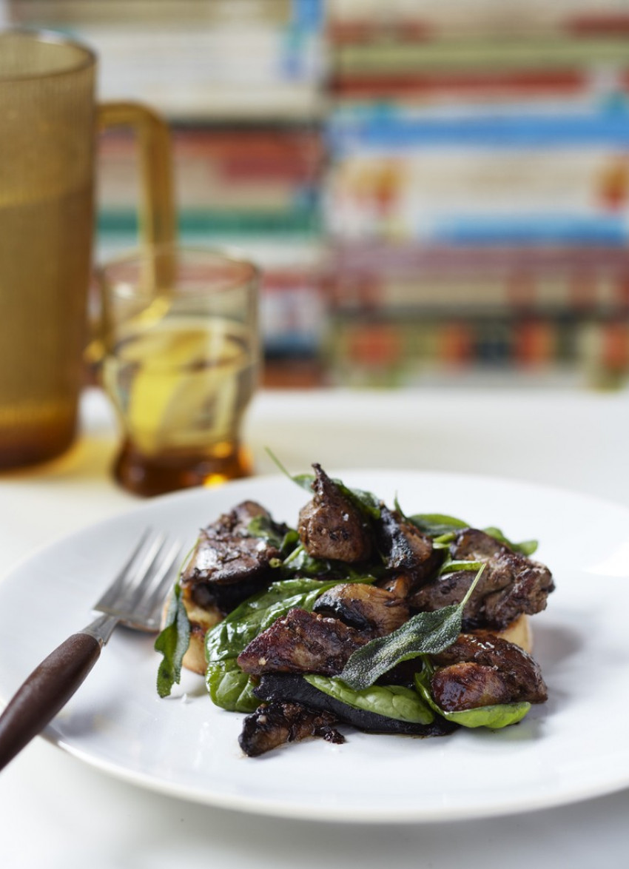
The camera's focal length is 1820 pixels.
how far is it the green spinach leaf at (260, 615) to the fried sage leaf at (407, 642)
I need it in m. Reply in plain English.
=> Straight-line distance, the green spinach leaf at (260, 615) to the fried sage leaf at (407, 642): 0.053 m.
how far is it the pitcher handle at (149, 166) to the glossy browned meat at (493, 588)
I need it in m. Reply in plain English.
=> Straight-line distance, the pitcher handle at (149, 166) to the glossy browned meat at (493, 588): 0.318 m.
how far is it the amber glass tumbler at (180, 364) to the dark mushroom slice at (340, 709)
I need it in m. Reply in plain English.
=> Straight-line distance, the amber glass tumbler at (180, 364) to the dark mushroom slice at (340, 709): 0.243 m.
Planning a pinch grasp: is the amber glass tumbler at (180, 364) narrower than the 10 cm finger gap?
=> yes
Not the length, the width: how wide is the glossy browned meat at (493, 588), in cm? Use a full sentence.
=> A gripper closing on the glossy browned meat at (493, 588) needs an opening of about 3.0 cm.
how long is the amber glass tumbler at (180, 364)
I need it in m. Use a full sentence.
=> Taking its longest dimension, the amber glass tumbler at (180, 364) measures about 0.099 m.
